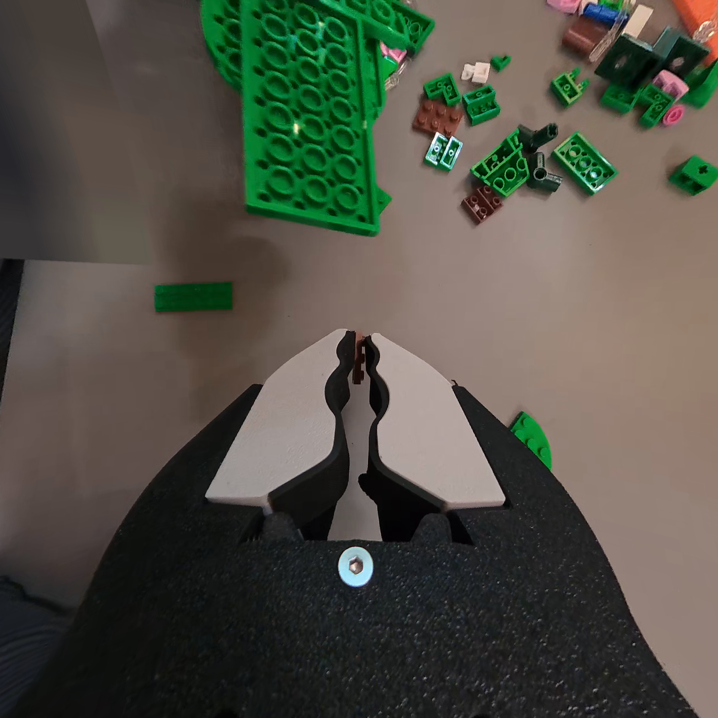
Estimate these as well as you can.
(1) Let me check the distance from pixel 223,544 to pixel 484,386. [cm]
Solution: That's roughly 14.9 cm.
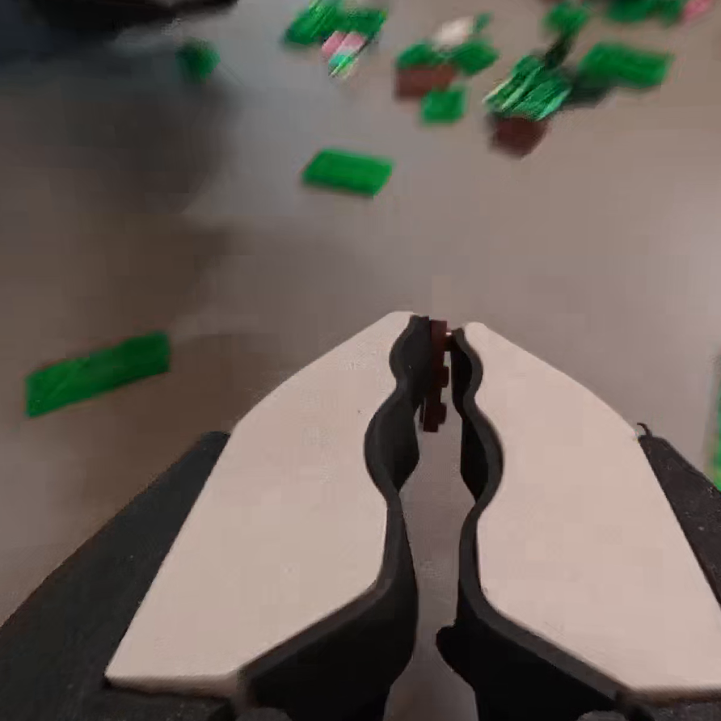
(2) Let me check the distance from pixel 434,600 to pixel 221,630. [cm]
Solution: That's roughly 10.9 cm.
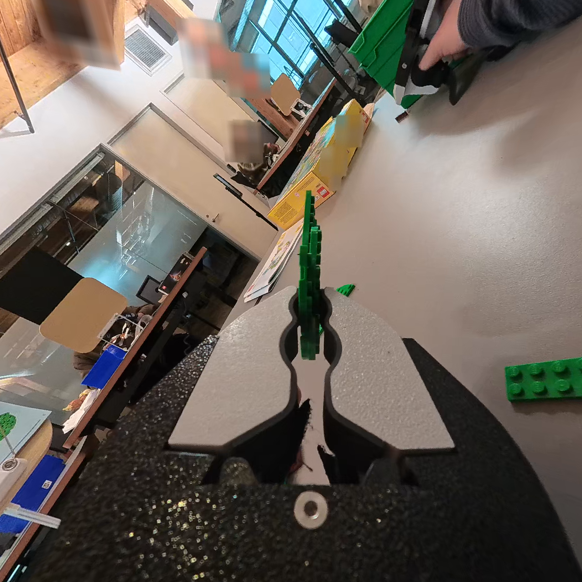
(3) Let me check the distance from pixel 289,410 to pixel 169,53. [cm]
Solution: That's roughly 583.9 cm.
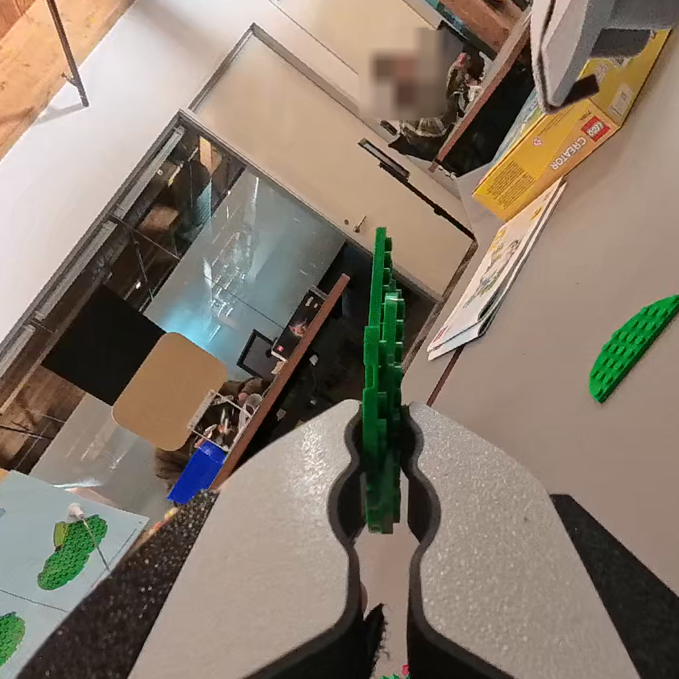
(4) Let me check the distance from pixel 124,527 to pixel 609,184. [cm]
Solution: That's roughly 49.7 cm.
